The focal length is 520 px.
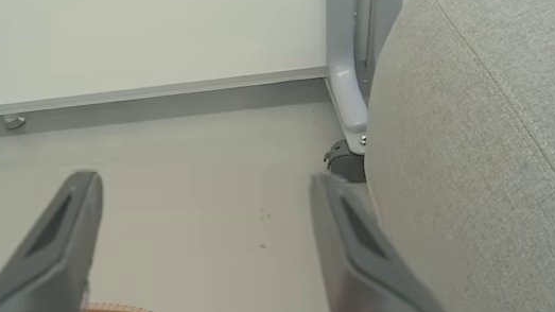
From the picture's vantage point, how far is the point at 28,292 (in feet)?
0.243

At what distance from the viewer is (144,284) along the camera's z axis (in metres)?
0.636

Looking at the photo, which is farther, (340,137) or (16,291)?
(340,137)

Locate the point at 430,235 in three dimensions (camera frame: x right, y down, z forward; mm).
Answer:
(103, 55, 383)

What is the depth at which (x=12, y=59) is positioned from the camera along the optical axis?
779 millimetres

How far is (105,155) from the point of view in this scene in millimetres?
829

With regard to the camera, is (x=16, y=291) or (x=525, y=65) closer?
(x=16, y=291)

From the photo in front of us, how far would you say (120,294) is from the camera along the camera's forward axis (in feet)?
2.047

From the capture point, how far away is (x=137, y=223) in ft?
2.333

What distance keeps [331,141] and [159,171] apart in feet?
0.876

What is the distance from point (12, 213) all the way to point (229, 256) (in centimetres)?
35.0

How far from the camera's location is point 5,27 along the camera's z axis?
0.743 meters

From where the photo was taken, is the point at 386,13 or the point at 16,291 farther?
the point at 386,13

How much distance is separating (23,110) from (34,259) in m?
0.866

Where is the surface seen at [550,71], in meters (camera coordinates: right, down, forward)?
(0.160, -0.050, 0.338)

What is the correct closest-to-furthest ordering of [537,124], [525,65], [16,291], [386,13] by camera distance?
[16,291] → [537,124] → [525,65] → [386,13]

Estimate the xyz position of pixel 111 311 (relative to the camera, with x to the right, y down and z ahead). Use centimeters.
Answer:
(-14.0, 13.3, 43.0)

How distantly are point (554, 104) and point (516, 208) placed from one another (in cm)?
6.6

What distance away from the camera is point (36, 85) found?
0.812 meters

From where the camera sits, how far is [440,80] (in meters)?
0.402

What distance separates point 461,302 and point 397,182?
5.61 inches

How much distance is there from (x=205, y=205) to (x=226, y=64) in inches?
9.33

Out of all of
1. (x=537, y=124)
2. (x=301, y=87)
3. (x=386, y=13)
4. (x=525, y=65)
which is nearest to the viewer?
(x=537, y=124)
